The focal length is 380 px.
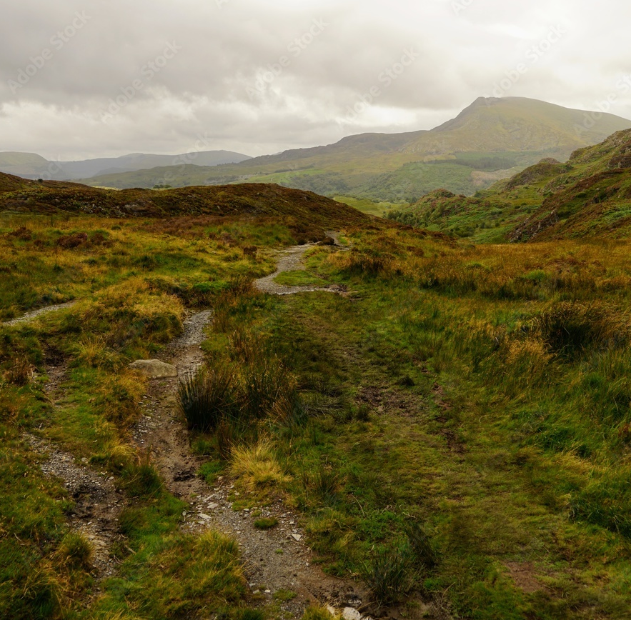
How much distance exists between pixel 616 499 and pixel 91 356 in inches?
444

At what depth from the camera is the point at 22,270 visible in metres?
16.2

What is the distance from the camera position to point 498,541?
5154mm

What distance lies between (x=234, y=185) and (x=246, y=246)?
38658mm

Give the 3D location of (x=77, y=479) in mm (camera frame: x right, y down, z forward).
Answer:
(-3801, 2720, 6236)

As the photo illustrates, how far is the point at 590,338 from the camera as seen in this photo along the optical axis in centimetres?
958

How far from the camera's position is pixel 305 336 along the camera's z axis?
41.7 feet

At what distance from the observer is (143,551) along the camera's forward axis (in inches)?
204

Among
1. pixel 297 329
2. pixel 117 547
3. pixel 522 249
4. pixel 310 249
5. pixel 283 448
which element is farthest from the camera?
pixel 310 249

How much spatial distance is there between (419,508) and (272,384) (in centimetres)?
429

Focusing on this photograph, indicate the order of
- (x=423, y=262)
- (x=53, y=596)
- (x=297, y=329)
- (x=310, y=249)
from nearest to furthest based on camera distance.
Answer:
(x=53, y=596) < (x=297, y=329) < (x=423, y=262) < (x=310, y=249)

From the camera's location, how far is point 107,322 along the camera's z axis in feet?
40.5

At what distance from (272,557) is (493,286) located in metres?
13.4

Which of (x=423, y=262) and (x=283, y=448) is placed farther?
(x=423, y=262)

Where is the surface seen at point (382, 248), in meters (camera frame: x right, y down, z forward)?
(4.99, -4.55, 28.15)

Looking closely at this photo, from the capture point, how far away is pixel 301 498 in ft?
20.5

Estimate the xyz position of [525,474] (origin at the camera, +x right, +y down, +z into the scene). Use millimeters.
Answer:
(3523, 2757, 6263)

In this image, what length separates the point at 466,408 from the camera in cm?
834

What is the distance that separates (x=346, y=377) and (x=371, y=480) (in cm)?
376

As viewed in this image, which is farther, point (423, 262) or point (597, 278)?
point (423, 262)

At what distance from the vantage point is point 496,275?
1657cm

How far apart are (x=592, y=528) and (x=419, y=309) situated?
9426mm

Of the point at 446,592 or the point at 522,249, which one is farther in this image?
the point at 522,249
